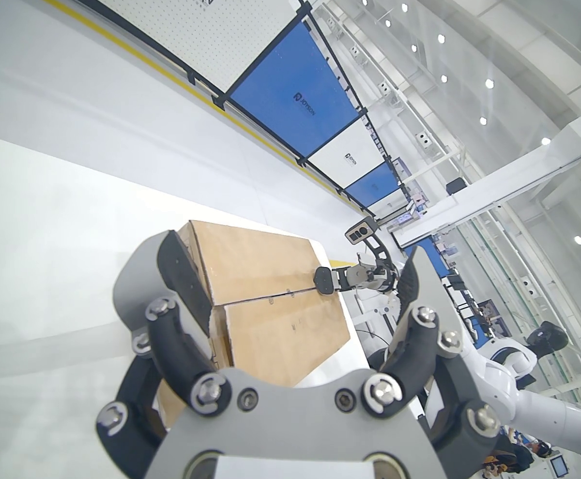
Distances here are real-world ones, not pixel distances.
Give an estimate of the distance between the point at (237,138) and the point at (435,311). around 2.5 m
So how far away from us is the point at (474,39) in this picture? around 4.4 m
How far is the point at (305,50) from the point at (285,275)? around 2.4 m
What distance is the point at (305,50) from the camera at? around 2.0 m
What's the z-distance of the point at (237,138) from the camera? around 2.3 m
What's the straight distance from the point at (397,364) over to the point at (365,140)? around 3.7 m
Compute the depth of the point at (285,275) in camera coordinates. around 0.4 m
